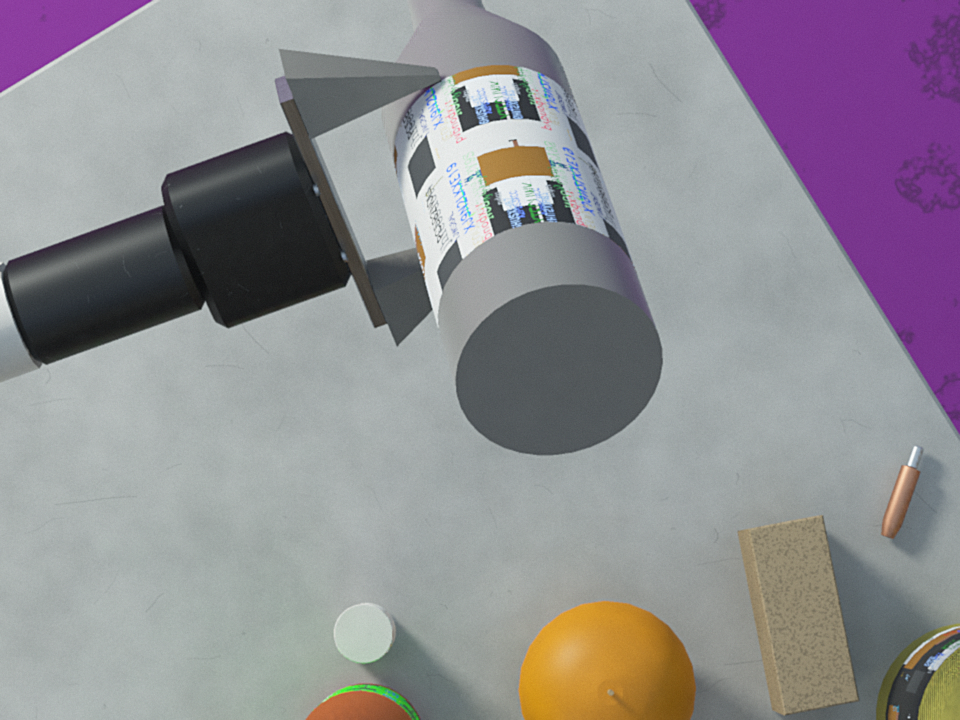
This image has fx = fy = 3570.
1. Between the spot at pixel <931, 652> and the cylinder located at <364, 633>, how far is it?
I'd say 0.25 metres.
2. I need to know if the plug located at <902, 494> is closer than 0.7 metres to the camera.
no
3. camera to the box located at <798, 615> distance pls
1.61 metres, roughly.
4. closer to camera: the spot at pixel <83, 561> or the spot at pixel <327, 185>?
I'd say the spot at pixel <327, 185>.
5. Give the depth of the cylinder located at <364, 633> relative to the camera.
Estimated at 1.62 metres.
